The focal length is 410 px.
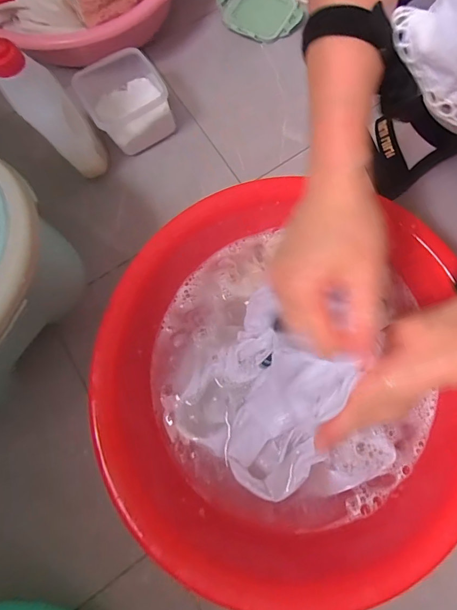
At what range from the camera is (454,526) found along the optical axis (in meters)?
0.363

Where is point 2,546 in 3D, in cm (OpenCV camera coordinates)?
(-22.6, 23.9, 51.4)

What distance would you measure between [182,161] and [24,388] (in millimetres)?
340

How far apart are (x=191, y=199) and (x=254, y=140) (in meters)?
0.130

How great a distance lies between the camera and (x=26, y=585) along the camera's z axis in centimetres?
50.1

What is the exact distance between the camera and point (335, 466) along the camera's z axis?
442 mm

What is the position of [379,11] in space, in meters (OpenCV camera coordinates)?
(0.101, -0.198, 0.234)

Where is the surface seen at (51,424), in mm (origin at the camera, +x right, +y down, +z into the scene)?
(-198, 129, 542)

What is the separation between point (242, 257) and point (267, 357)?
121 mm

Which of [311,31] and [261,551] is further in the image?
[261,551]

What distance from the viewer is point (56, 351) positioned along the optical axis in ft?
1.728

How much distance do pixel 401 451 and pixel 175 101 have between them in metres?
0.534

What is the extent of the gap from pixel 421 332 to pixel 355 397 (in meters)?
0.071

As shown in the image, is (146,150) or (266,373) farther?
(146,150)

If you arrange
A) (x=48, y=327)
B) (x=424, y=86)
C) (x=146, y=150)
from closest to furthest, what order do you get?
(x=424, y=86)
(x=48, y=327)
(x=146, y=150)

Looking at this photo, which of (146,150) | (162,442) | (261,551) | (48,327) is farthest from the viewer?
(146,150)

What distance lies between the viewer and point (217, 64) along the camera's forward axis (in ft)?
1.948

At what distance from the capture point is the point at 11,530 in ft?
1.704

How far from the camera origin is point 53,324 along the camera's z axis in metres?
0.518

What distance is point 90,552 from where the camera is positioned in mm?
509

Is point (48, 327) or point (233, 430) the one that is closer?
point (233, 430)

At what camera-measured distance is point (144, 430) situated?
44.9cm

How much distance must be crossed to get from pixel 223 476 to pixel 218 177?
36.8 centimetres
